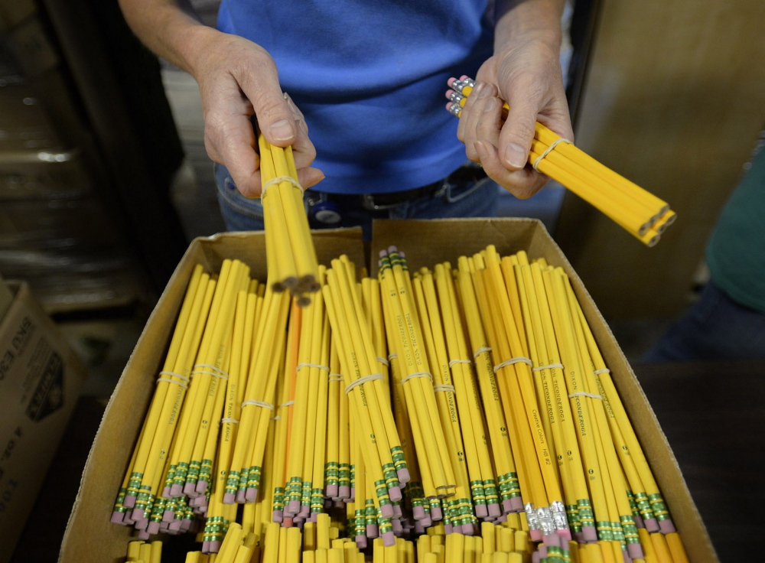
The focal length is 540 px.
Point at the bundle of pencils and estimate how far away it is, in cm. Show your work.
Position in the image: (586, 177)
Edges: (448, 82), (664, 227)
Span in the image = √((664 − 448)² + (227 − 82)²) = 260 px
Actual span ≈ 17.8 cm
Distance = focal length × actual span / span in the image = 540 × 17.8 / 260 = 37.0 cm
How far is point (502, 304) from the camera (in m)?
0.495
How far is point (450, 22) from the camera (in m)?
0.534
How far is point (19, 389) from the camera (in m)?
0.522
